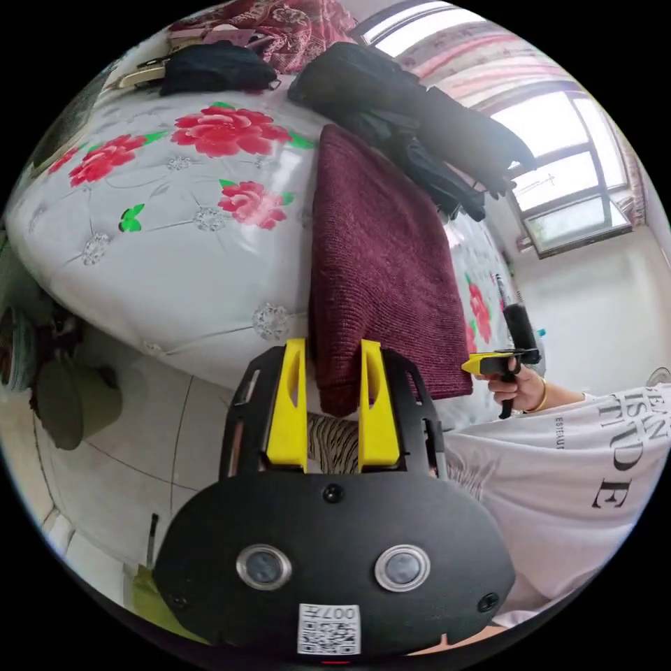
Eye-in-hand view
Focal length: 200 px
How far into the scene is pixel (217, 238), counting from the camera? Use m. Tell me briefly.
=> 0.141 metres, roughly.
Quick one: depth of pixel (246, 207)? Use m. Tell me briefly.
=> Maybe 0.163 metres.
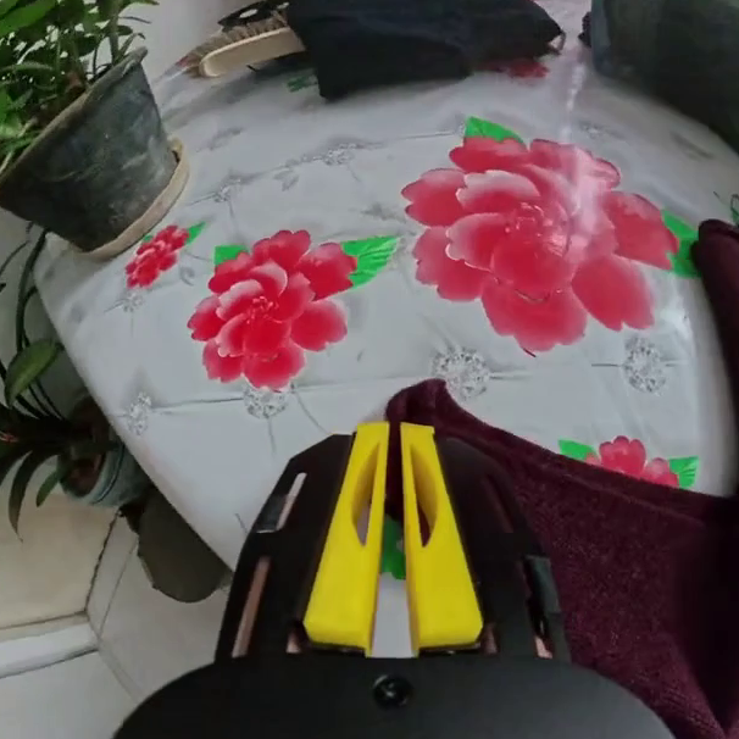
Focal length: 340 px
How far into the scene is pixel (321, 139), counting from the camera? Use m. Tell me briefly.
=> 0.293 metres, roughly.
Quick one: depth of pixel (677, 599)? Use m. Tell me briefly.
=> Maybe 0.114 metres.
